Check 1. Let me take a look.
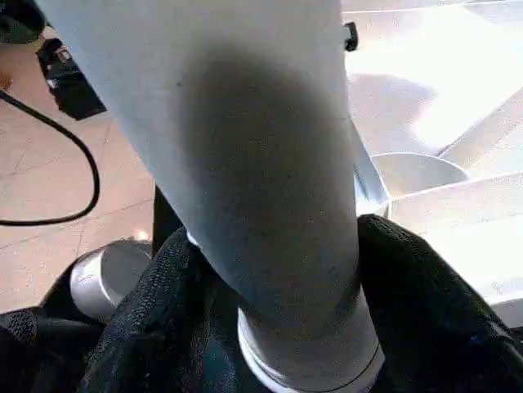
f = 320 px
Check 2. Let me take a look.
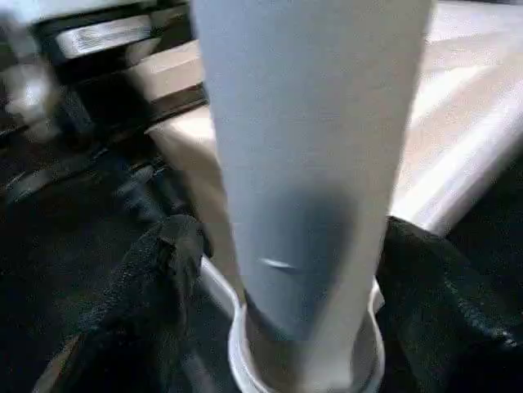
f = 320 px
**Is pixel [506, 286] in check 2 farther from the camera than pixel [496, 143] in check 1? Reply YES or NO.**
NO.

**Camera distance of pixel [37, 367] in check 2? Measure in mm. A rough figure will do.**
185

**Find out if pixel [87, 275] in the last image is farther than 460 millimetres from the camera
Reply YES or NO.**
NO.

